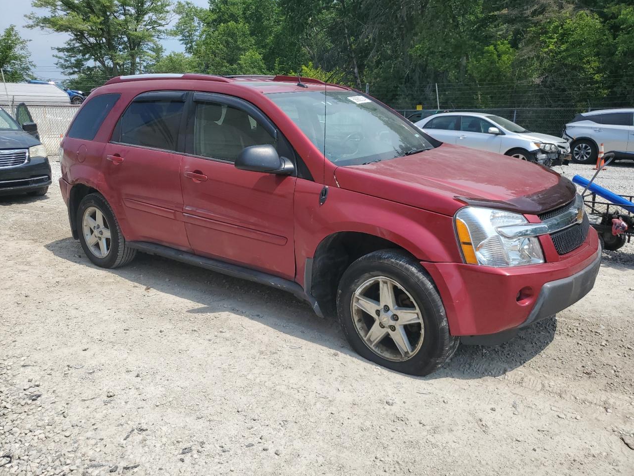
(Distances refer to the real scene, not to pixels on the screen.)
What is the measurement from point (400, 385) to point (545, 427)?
858 millimetres

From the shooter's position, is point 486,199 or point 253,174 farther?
point 253,174

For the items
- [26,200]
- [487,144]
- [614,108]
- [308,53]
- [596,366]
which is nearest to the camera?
[596,366]

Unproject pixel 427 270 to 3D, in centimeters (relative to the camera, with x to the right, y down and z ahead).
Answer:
(67, 20, 345)

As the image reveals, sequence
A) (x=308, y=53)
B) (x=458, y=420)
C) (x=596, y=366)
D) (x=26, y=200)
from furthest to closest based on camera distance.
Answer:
(x=308, y=53), (x=26, y=200), (x=596, y=366), (x=458, y=420)

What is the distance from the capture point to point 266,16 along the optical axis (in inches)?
2111

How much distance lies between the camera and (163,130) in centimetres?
502

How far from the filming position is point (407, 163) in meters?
4.11

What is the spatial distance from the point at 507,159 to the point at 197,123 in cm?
259

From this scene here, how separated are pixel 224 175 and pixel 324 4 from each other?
35.0 m

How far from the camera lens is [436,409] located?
10.8ft

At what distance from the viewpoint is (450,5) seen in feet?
85.4

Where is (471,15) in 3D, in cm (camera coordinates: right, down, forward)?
(727, -1051, 2677)

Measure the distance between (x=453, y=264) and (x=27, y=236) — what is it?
19.9 ft

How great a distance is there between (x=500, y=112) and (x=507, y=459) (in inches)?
787

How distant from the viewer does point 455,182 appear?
366cm

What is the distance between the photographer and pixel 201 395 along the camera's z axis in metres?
3.45

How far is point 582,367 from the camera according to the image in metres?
3.78

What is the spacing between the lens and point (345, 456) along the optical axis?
9.46 ft

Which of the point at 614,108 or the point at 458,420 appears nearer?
the point at 458,420

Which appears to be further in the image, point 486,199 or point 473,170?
point 473,170

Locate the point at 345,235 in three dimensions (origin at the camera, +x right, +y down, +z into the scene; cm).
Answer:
(20, -2, 397)

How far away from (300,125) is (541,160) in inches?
427
